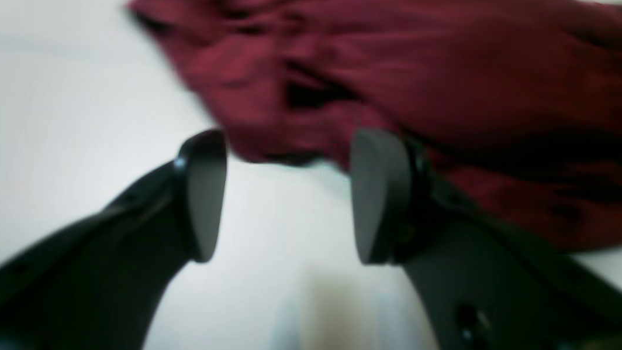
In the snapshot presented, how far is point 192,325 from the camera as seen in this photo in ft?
0.50

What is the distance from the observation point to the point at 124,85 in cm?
22.7

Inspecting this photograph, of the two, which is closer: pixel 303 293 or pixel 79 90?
pixel 303 293

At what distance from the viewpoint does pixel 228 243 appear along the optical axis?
6.73 inches

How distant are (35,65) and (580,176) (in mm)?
390

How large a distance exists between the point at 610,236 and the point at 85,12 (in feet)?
1.37

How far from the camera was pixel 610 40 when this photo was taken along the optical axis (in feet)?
0.81

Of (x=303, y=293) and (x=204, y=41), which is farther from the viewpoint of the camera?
(x=204, y=41)

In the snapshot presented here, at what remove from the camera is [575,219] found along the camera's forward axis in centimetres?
18.7

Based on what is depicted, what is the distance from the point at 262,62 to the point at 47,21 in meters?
0.21

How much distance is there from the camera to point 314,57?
0.20 m

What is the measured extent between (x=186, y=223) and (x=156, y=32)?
0.760ft

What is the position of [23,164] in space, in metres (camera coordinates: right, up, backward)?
(-0.185, 0.007, -0.192)

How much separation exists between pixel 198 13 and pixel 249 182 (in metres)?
0.15

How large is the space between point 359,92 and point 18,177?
0.719 feet

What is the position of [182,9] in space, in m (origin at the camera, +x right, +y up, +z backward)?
(-0.102, 0.130, -0.242)

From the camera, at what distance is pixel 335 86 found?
0.20 m

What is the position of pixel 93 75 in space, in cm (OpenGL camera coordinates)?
(-16.6, 7.6, -23.2)

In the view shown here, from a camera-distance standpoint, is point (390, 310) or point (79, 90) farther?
point (79, 90)

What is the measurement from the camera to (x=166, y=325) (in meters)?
0.15

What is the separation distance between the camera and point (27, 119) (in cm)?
21.0
